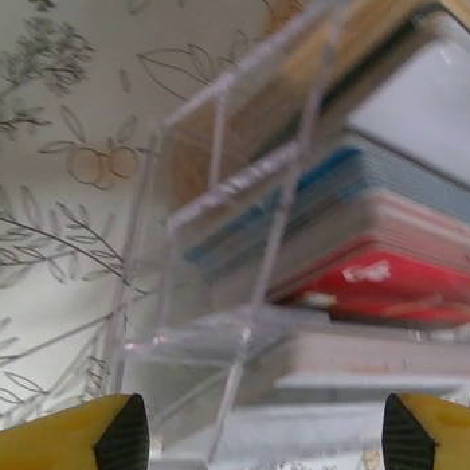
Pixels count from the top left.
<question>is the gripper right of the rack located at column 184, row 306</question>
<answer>Yep</answer>
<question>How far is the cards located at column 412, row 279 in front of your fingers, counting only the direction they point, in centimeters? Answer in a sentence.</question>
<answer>Ignoring sideways offset, the cards located at column 412, row 279 is ahead of the fingertips along the tool axis by 3.3 cm.</answer>
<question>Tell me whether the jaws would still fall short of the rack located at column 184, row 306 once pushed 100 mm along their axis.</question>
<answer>Nope</answer>
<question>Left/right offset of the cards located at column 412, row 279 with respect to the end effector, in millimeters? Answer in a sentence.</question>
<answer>In the left-right direction, the cards located at column 412, row 279 is displaced from the claw by 34 mm right.</answer>
